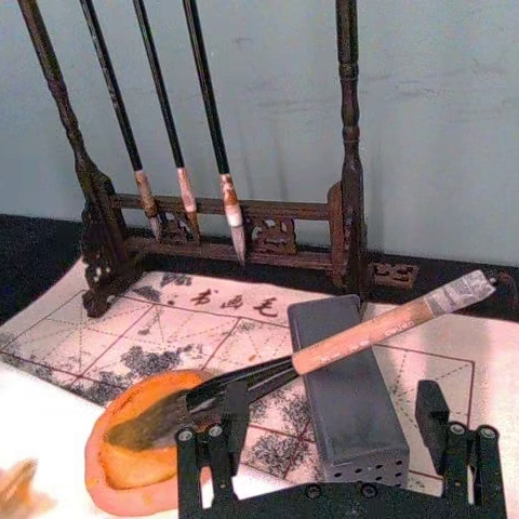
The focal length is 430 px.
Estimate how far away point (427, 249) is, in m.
0.456
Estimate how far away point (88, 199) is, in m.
0.395
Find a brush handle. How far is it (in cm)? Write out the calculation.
Pixel: (473, 287)
Opposite edges: (295, 369), (487, 281)
Size in pixels = √((487 - 295)² + (369 - 281)²) = 211 px
True size ≈ 11.2 cm
Distance from the camera = focal length · true size / size in pixels = 430 · 11.2 / 211 = 22.8 cm
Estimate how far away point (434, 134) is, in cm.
38.9
